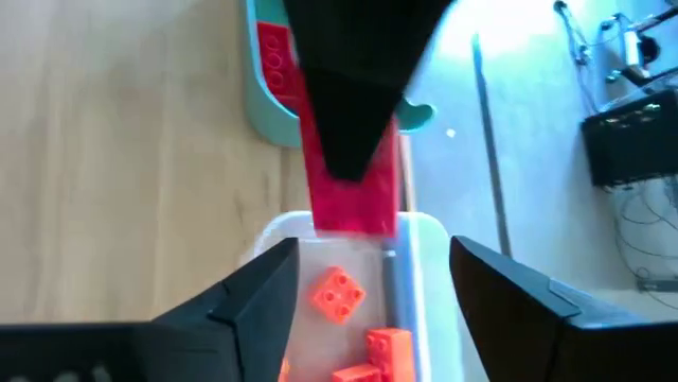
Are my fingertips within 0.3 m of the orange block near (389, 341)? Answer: yes
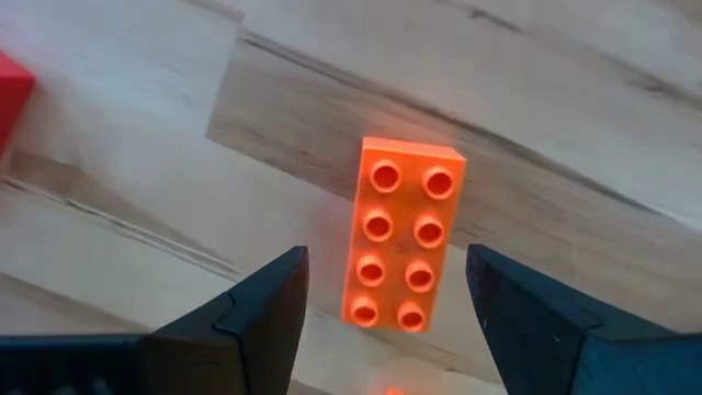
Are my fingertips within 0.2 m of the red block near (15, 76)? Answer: yes
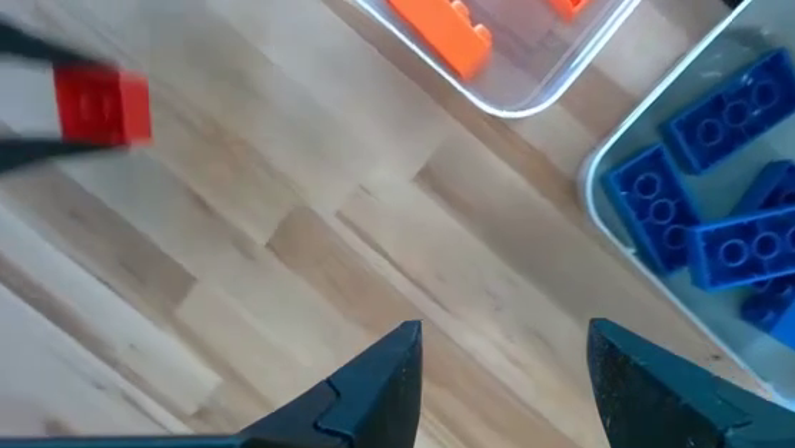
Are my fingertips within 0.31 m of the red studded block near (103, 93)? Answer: yes
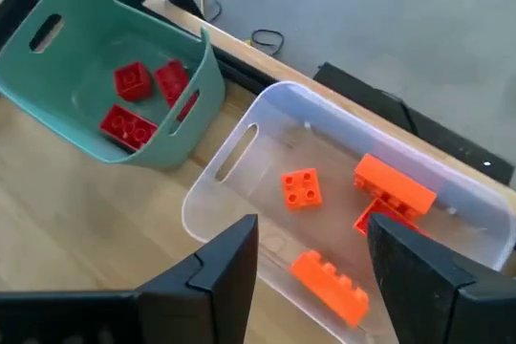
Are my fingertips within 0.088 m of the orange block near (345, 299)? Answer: no
